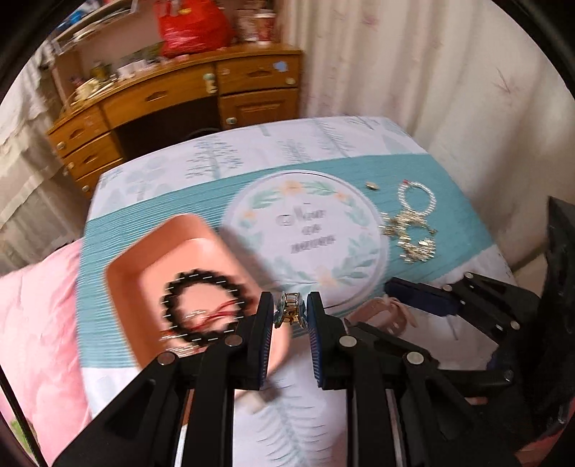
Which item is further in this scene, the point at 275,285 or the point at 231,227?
the point at 231,227

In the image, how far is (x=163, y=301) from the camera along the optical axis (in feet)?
0.648

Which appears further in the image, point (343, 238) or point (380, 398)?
point (343, 238)

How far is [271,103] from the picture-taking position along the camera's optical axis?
2.684 feet

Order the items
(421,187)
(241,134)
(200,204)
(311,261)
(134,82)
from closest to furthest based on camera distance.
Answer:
(311,261) < (200,204) < (421,187) < (241,134) < (134,82)

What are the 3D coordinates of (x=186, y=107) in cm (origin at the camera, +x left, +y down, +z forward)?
(40.7, -55.1, 70.9)

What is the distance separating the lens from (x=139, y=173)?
31.1cm

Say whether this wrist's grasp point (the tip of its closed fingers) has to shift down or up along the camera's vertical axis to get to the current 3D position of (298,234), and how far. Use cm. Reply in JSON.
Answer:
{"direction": "up", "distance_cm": 4.5}

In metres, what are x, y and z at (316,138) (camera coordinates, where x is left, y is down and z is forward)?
(-0.055, -0.190, 0.365)

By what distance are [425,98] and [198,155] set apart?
0.512m

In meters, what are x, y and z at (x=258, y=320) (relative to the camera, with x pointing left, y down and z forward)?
(0.013, 0.035, 0.096)

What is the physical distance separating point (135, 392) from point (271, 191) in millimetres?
273

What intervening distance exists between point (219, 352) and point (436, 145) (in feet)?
1.658

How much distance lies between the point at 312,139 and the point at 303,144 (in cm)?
2.6

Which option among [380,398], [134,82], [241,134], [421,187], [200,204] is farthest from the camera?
[134,82]

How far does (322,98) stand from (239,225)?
665mm

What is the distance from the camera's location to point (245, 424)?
0.151 m

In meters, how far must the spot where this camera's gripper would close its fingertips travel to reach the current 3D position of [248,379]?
0.068

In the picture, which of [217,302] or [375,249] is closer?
[217,302]

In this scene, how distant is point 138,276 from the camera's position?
21.6 cm

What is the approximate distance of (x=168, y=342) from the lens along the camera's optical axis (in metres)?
0.185

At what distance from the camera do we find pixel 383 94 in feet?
1.528

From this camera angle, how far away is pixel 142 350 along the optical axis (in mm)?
156

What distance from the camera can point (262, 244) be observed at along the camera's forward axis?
24.9 cm

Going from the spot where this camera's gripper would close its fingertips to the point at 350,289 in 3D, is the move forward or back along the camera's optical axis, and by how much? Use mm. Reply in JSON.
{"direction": "forward", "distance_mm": 95}

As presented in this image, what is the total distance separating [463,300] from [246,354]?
0.472 ft

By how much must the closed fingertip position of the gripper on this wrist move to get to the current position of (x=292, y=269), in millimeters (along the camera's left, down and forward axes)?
(-7, -7, 105)
